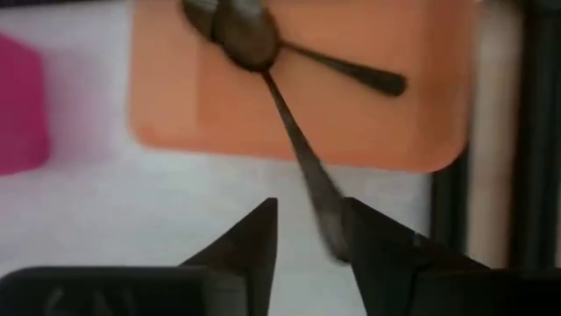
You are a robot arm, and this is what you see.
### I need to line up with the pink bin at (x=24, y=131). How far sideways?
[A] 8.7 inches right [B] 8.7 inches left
[B]

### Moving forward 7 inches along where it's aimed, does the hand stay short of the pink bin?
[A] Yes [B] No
[B]

